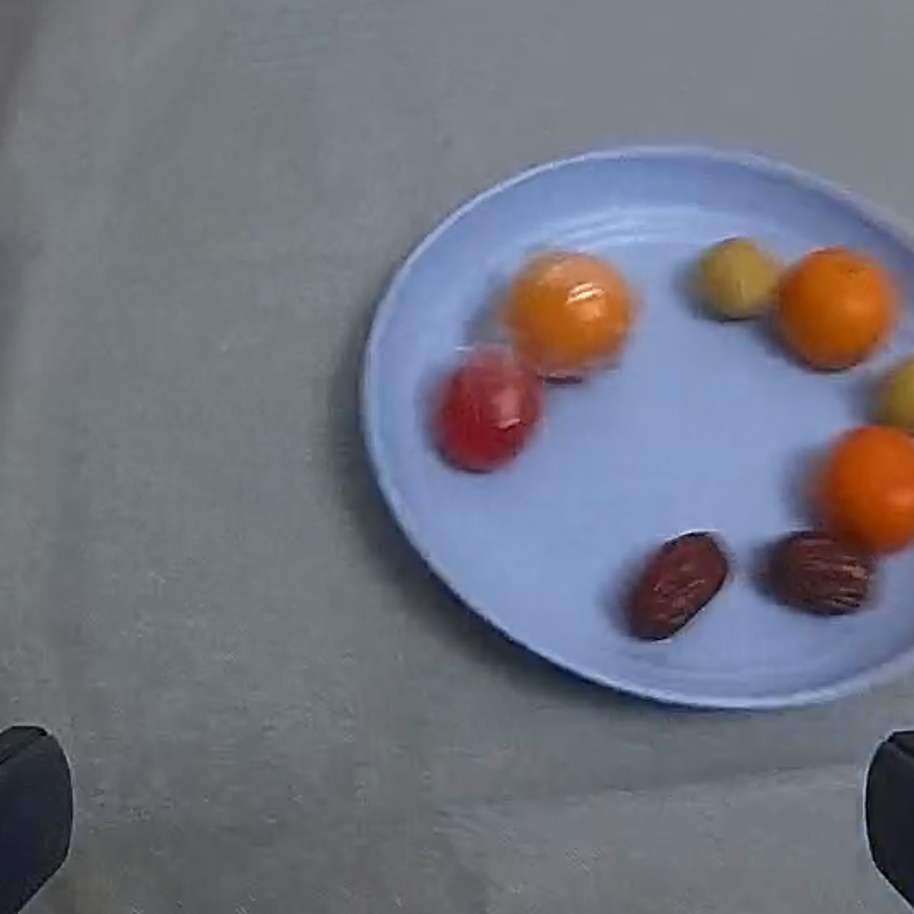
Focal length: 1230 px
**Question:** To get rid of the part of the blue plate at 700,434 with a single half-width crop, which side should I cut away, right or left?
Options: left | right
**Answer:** right

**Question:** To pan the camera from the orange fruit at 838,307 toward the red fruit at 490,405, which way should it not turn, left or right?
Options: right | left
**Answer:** right

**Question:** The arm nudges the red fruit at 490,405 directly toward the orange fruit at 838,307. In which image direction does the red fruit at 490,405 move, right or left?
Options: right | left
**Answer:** right

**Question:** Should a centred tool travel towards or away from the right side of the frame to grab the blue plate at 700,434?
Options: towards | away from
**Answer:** towards

